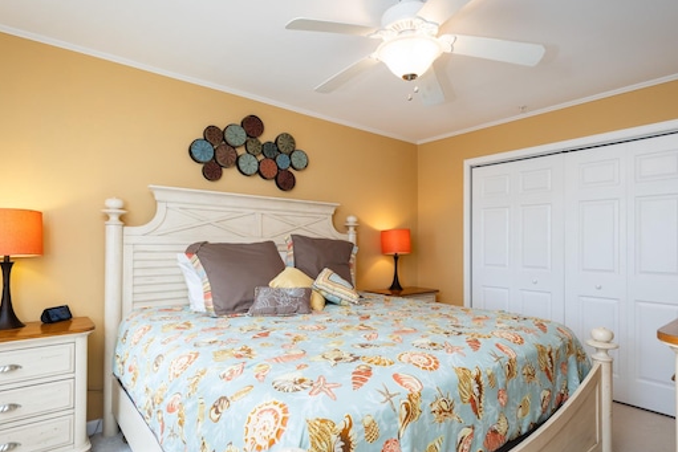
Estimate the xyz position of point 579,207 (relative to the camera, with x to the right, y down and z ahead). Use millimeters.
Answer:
(2015, -154, 3200)

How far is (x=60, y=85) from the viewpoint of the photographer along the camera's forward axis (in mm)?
2518

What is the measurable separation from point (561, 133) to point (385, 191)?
171 centimetres

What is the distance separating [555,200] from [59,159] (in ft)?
12.1

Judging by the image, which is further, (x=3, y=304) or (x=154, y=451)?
(x=3, y=304)

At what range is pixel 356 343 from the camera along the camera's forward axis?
157cm

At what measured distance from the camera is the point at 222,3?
204 centimetres

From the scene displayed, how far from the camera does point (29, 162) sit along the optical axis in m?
2.41

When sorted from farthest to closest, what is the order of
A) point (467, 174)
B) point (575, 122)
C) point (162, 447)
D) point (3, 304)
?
1. point (467, 174)
2. point (575, 122)
3. point (3, 304)
4. point (162, 447)

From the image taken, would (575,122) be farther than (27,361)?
Yes

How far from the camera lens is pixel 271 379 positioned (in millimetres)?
1177

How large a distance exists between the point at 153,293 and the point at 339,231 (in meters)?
1.68

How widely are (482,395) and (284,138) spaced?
2649 mm

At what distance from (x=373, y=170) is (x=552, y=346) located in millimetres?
2670

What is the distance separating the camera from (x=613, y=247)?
2992mm

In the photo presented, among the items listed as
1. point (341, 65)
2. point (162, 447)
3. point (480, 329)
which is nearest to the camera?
point (162, 447)

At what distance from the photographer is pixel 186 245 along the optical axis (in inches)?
111

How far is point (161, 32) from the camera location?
7.74ft

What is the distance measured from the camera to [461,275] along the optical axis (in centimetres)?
401

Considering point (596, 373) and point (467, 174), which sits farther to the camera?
point (467, 174)

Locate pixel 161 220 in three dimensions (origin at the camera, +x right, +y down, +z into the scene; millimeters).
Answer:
(-1197, -32, 2740)

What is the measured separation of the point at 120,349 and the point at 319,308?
3.78 ft

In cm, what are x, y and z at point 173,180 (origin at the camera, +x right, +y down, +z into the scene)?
(-118, -32, 290)
